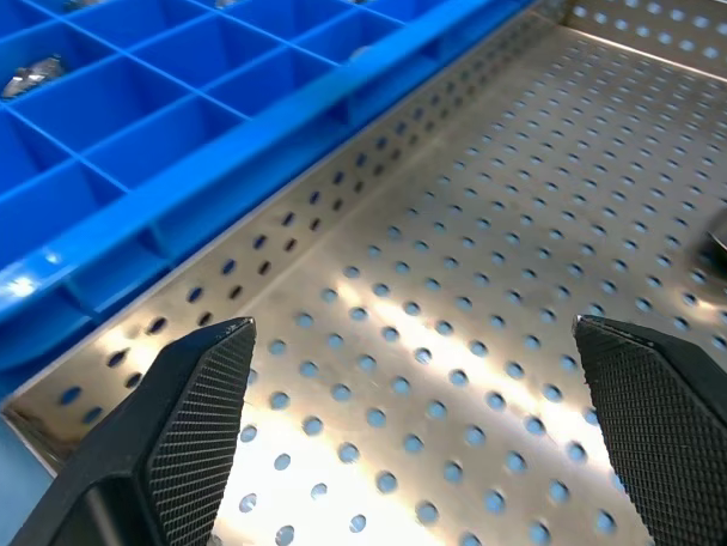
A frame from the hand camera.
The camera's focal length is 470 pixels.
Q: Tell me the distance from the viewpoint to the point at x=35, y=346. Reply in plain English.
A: Looking through the camera, the point at x=35, y=346 is about 13.9 cm away.
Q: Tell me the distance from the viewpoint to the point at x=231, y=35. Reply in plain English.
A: Looking through the camera, the point at x=231, y=35 is about 26.6 cm away.
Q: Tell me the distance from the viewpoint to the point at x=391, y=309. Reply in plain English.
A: Looking through the camera, the point at x=391, y=309 is about 21.3 cm away.
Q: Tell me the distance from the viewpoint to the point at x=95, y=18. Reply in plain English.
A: Looking through the camera, the point at x=95, y=18 is about 26.3 cm away.
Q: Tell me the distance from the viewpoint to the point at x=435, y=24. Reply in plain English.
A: Looking through the camera, the point at x=435, y=24 is about 25.2 cm away.
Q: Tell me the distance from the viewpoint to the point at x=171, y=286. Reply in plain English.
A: Looking through the camera, the point at x=171, y=286 is about 16.2 cm away.
